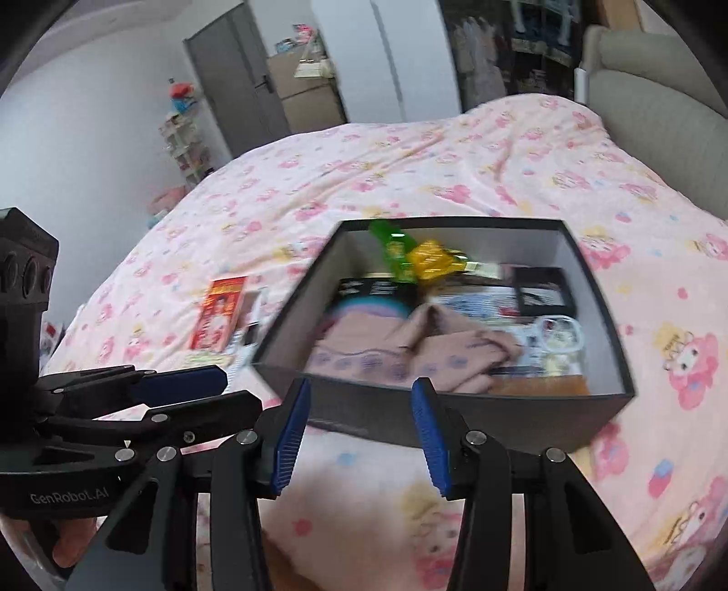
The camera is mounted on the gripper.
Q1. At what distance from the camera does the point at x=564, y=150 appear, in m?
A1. That's 0.478 metres.

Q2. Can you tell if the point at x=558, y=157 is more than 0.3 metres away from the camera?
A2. yes

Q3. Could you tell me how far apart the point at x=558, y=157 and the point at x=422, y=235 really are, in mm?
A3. About 477 millimetres.

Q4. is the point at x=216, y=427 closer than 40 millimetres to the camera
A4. no

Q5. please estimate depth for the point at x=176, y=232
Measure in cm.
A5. Roughly 81.3 centimetres from the viewpoint.

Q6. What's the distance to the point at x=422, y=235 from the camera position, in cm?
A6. About 35.1 centimetres.

